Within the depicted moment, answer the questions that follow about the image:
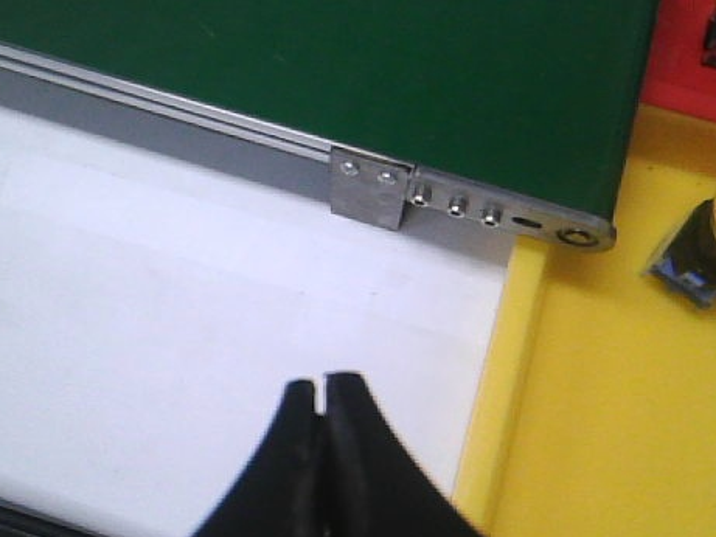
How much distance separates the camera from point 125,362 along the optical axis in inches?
13.42

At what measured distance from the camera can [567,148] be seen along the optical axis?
0.301 metres

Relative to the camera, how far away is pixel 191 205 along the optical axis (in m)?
0.364

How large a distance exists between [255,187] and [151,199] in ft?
0.166

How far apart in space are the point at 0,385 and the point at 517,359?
224 mm

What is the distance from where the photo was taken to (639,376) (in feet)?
1.135

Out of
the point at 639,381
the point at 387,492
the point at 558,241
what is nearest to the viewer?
the point at 387,492

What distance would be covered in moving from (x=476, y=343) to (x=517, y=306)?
0.034 metres

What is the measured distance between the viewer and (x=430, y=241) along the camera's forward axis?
0.363 m

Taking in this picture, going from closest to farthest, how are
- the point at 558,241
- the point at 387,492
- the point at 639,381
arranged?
the point at 387,492
the point at 558,241
the point at 639,381

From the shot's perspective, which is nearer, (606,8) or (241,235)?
(606,8)

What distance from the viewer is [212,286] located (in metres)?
0.353

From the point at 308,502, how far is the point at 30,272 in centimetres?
30.8

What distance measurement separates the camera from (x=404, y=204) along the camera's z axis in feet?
1.088

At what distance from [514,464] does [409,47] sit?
0.180 meters

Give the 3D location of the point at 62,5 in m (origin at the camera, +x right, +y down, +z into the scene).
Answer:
(-0.124, -0.110, 0.311)

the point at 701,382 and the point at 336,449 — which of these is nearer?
the point at 336,449

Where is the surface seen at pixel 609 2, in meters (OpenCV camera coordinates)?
(0.104, -0.111, 0.320)

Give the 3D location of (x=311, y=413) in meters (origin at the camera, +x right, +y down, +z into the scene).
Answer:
(-0.006, 0.019, 0.100)

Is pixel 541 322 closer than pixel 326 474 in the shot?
No

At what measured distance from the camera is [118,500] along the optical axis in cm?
32.5

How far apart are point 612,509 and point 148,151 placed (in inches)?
10.38

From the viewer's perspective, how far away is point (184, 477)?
1.077ft
